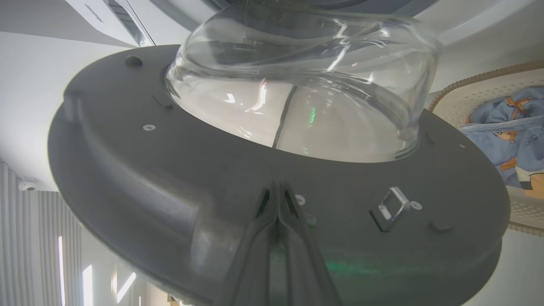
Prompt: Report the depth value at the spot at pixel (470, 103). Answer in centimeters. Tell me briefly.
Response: From where the picture was taken, the spot at pixel (470, 103) is about 39.0 centimeters away.

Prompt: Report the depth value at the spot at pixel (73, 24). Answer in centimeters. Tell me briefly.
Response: From where the picture was taken, the spot at pixel (73, 24) is about 108.9 centimeters away.

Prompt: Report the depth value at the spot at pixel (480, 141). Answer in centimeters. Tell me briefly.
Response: From where the picture was taken, the spot at pixel (480, 141) is about 37.0 centimeters away.

